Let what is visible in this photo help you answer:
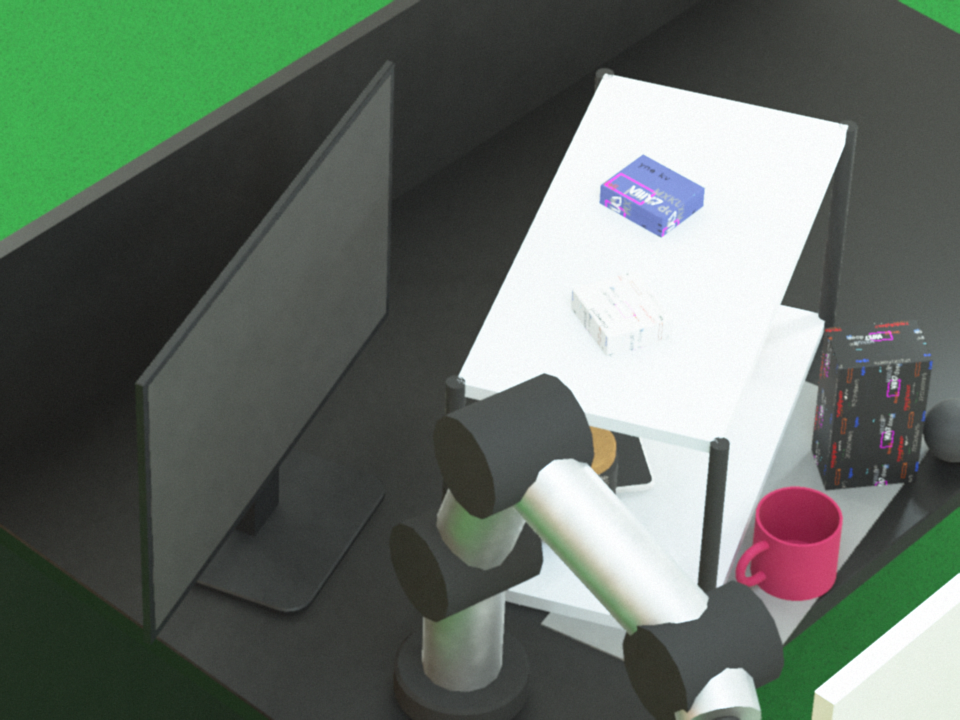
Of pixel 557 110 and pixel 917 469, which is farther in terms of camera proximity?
pixel 557 110

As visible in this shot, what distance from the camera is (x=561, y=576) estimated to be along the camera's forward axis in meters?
4.152

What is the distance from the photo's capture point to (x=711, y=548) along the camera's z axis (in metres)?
4.000

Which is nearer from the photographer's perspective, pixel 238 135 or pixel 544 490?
pixel 544 490

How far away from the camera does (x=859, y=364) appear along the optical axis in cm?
417.6

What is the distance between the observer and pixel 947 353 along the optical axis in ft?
14.612

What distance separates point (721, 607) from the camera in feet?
12.318

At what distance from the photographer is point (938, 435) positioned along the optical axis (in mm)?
4282

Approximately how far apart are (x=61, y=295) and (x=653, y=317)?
0.636 m

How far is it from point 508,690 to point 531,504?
328mm

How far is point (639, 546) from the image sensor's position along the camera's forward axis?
3.744 meters

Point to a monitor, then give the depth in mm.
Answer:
[270, 390], 4076 mm

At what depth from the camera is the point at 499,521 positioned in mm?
3809

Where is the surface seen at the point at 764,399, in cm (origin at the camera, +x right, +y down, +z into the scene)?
(30.0, 4.2, 436.2)

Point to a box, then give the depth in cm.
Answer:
[652,195], 415.7 cm

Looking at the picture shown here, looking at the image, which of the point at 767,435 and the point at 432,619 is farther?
the point at 767,435

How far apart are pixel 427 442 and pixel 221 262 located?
309 millimetres

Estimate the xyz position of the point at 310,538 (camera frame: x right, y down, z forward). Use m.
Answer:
(-0.172, 0.181, 4.194)

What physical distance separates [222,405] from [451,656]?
1.070 feet
